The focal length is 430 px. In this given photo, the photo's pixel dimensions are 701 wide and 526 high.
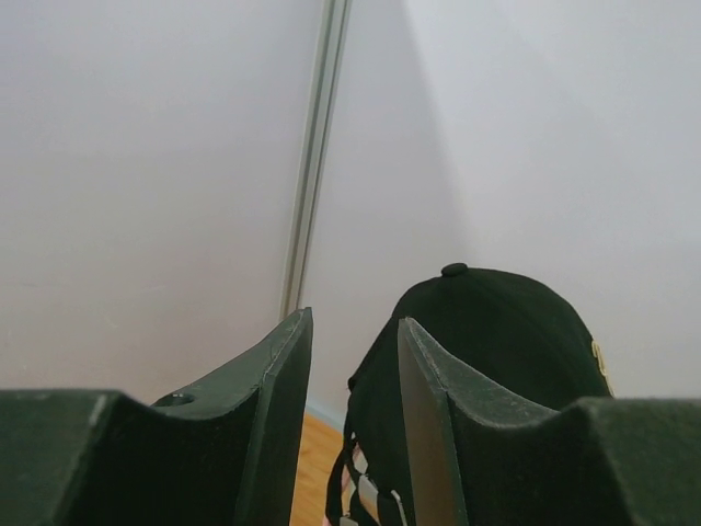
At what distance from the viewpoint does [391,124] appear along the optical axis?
0.667 metres

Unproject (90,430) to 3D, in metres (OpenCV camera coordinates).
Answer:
(-0.020, 0.012, 0.032)

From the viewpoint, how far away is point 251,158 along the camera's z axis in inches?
24.86

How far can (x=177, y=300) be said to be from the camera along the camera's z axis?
0.599 meters

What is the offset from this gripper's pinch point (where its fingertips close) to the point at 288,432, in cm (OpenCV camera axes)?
(-1.5, 1.9, -5.2)

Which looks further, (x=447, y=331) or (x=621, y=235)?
(x=621, y=235)

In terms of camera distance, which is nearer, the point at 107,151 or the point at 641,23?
the point at 107,151

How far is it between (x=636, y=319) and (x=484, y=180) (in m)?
0.284

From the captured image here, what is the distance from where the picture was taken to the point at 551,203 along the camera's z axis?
59.1cm

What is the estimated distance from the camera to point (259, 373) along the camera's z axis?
0.287 ft

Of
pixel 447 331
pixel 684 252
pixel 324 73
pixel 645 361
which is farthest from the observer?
pixel 324 73

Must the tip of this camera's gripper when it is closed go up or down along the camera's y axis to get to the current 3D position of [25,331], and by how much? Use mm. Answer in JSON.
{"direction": "down", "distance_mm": 47}

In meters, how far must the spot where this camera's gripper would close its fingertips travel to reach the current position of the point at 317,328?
0.728

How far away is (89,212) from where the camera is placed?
1.465 ft

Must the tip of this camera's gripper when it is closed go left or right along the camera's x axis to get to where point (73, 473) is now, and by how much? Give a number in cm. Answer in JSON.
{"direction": "left", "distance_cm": 2.0}

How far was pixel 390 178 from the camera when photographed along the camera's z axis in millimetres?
695

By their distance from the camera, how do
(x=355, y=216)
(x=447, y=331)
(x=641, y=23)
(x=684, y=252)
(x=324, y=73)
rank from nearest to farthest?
(x=447, y=331) → (x=641, y=23) → (x=684, y=252) → (x=324, y=73) → (x=355, y=216)

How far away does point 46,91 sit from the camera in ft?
1.236

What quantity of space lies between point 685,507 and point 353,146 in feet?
2.343

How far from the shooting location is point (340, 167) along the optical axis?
732mm

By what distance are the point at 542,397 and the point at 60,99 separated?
46.4 cm

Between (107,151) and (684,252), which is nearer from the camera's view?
(107,151)

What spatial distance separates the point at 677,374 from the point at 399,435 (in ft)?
1.756

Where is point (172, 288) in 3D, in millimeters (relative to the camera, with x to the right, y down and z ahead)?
(-253, 30, 583)

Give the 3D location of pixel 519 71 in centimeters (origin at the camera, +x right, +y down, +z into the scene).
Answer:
(21.5, -25.8, 56.1)

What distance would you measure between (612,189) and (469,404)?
58.8cm

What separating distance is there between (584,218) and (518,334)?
0.408 metres
